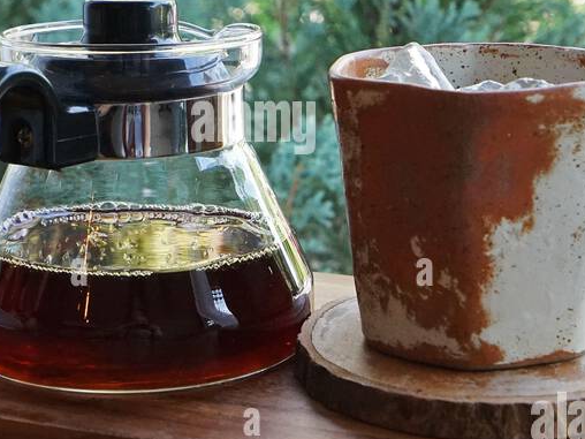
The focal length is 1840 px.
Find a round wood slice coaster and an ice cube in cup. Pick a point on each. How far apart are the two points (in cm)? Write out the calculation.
Round wood slice coaster: at (484, 394), depth ≈ 56.3 cm
Ice cube in cup: at (503, 85), depth ≈ 62.3 cm
Gap across the image ≈ 9.8 cm
Depth gap = 62.3 - 56.3 = 6.0 cm
Total distance = √(gap across the image² + depth gap²) = √(9.8² + 6.0²) = 11.5 cm
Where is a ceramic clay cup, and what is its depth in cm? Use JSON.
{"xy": [481, 203], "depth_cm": 55.9}
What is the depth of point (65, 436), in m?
0.582
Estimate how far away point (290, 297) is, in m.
0.629
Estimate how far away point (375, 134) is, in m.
0.571
